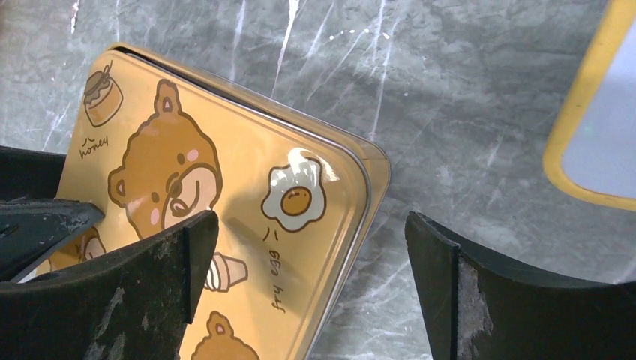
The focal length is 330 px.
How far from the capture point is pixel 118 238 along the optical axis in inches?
7.41

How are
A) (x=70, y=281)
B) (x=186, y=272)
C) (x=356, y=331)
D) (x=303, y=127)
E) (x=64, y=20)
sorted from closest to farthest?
1. (x=70, y=281)
2. (x=186, y=272)
3. (x=303, y=127)
4. (x=356, y=331)
5. (x=64, y=20)

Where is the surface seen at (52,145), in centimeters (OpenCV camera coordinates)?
(-26.6, -3.2, 31.6)

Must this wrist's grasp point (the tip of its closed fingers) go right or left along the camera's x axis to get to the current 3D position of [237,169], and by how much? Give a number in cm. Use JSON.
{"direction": "left", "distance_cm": 3.4}

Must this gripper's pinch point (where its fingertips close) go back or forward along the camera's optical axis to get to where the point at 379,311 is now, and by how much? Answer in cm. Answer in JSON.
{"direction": "forward", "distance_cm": 4.5}

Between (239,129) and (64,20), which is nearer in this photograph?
(239,129)

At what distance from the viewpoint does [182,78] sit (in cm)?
16.2

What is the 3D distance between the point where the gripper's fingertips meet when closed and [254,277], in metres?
0.04

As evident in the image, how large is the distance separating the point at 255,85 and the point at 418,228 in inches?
5.91

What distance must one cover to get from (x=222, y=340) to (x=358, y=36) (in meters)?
0.18

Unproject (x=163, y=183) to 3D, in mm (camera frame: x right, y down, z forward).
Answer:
(-85, 3, 172)

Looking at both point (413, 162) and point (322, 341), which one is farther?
point (322, 341)

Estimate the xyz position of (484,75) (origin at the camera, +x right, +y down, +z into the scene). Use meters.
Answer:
(0.083, -0.053, 0.167)

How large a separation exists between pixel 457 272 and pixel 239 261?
0.330 ft

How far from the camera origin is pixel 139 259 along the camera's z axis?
9.0 centimetres

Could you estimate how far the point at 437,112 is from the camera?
6.95 inches

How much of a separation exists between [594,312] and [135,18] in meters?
0.33

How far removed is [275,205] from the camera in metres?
0.14

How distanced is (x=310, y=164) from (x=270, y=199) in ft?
0.09

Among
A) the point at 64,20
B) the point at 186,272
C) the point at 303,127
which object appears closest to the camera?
the point at 186,272

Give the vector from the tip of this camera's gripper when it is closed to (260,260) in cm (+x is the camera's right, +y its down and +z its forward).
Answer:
(-2.3, 1.9, -0.1)

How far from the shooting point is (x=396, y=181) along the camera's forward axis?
0.19 metres

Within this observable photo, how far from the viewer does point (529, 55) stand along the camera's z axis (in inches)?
6.23

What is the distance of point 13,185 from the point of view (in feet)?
0.68

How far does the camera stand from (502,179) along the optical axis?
16.6 cm

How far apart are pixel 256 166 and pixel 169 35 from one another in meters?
0.17

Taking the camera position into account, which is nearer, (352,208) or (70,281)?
(70,281)
